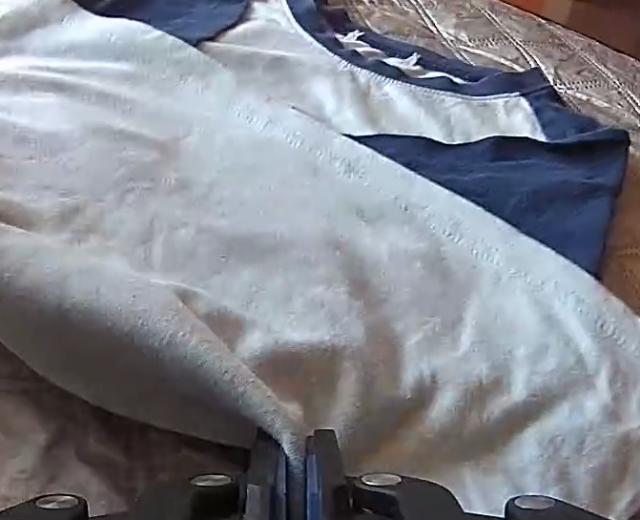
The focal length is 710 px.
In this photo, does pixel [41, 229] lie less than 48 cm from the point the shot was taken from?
Yes
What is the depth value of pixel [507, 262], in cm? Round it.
22 cm
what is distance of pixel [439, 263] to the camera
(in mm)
214 mm
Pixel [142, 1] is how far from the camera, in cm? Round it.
39 cm
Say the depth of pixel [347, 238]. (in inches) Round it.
9 in
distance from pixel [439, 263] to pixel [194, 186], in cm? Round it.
8 cm
